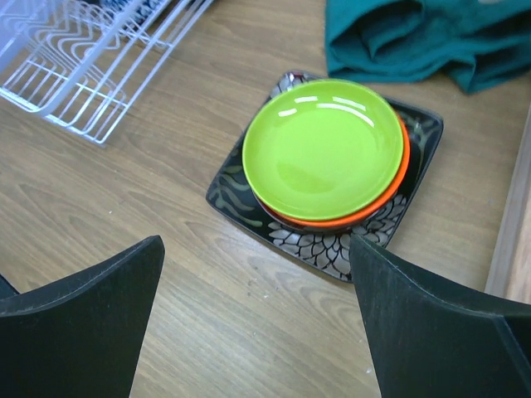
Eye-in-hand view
Given the gripper's current pointing direction, how far ahead of the fingertips is the bowl at (327, 128)? Give it in m. A rough figure will do.
Approximately 0.18 meters.
Should you shift left or right to be lined up with the black square floral plate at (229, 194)?
Left.
Does reaching the bowl at (327, 128) mean moving the hand left or right?
Right.
After a 0.072 meters push forward along its pointing axis, is the end effector still shy of the black square floral plate? Yes or no?
Yes.
